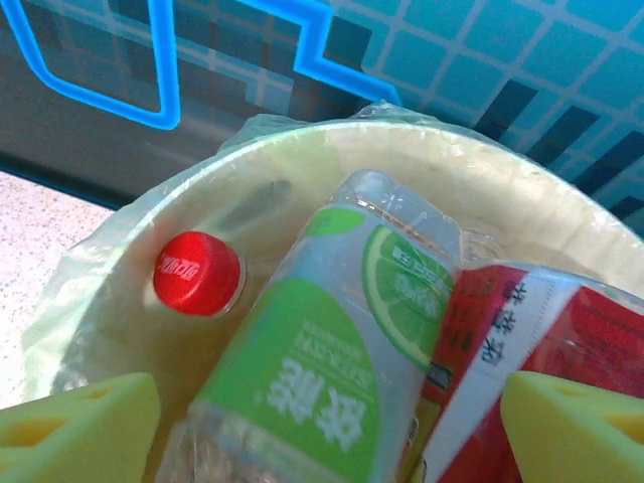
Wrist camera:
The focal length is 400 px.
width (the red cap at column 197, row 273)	0.030 metres
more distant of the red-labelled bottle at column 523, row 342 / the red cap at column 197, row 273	The red cap
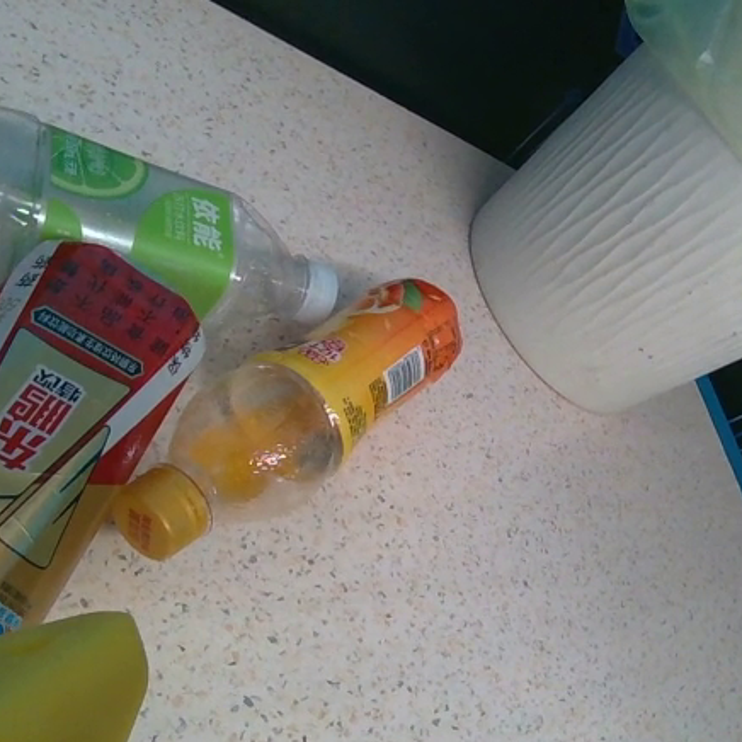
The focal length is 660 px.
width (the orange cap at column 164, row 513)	0.031 metres
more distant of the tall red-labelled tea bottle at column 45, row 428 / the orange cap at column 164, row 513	The orange cap
